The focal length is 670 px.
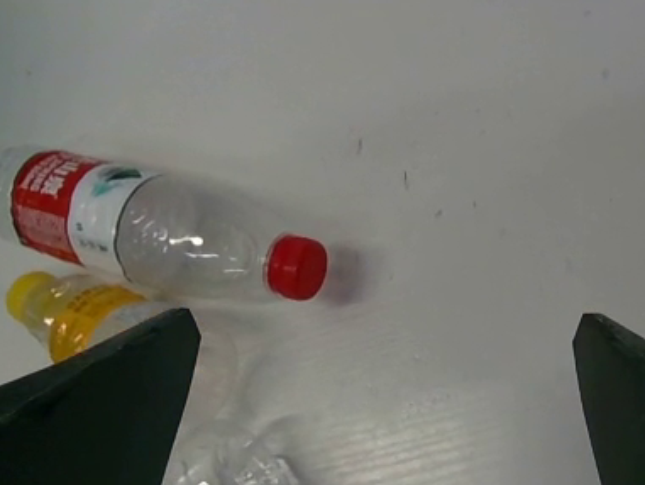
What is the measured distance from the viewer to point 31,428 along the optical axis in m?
0.09

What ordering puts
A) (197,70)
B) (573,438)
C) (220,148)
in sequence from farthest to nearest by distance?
(197,70) > (220,148) > (573,438)

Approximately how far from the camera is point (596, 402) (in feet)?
0.41

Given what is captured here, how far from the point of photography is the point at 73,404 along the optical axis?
0.339 feet

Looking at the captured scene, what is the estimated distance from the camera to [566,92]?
0.34 meters

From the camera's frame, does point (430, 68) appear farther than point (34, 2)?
No

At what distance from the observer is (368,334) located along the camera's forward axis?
0.35 metres

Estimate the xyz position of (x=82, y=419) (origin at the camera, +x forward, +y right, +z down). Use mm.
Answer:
(106, -36, 27)

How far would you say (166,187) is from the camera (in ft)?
1.21

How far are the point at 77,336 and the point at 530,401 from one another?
230mm

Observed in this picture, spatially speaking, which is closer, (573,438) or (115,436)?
(115,436)

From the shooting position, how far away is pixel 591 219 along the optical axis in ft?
1.05

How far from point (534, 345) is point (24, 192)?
0.29m

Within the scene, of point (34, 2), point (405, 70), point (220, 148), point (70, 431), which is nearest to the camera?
point (70, 431)

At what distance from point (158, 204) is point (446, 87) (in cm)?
17.1

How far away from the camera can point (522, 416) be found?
306mm

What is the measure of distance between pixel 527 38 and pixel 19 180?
29.8 centimetres

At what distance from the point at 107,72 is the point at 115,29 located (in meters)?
0.03

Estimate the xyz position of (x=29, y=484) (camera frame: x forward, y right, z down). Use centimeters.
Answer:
(9.2, -3.8, 3.2)

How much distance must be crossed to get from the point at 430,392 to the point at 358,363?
42mm

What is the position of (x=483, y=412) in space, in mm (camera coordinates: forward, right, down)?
(314, 78, 82)

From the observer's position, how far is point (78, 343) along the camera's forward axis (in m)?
0.35

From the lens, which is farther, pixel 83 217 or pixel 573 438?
pixel 83 217
